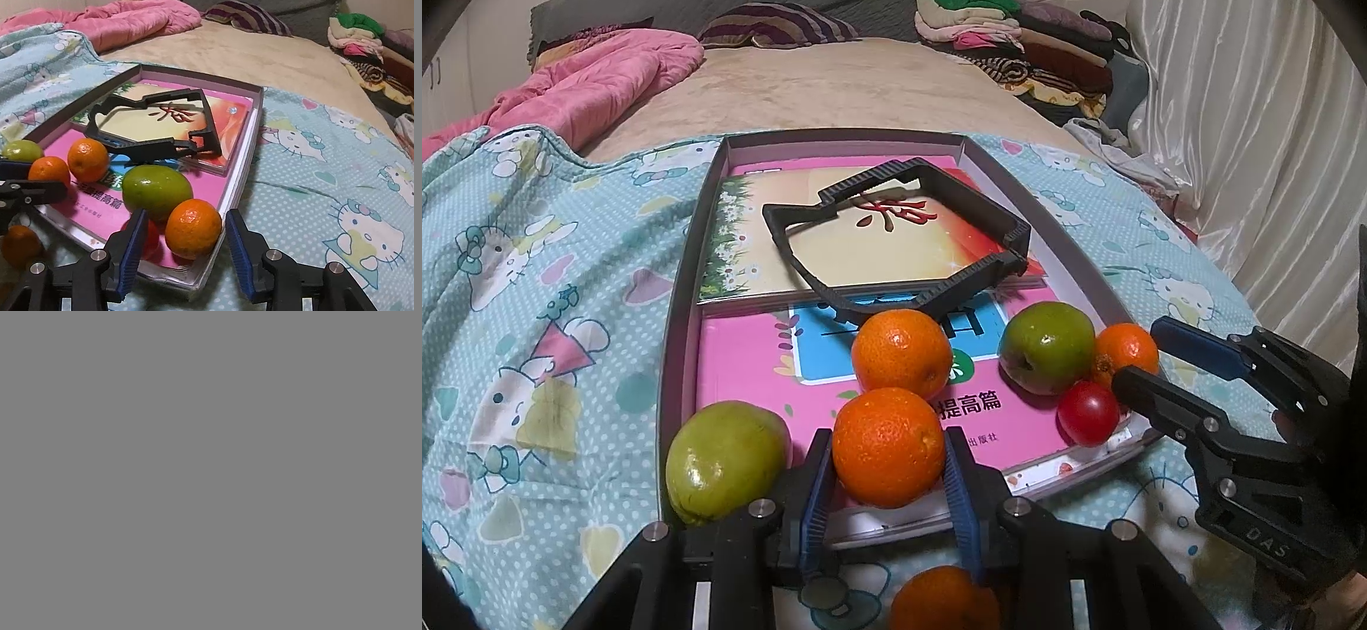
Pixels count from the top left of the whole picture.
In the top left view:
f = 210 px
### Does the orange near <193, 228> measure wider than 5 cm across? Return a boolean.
false

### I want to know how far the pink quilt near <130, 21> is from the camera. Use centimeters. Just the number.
64.8

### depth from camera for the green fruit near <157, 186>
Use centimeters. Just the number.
14.4

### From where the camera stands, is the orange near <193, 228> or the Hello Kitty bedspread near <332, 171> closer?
orange

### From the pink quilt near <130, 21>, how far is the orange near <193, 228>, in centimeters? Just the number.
78.5

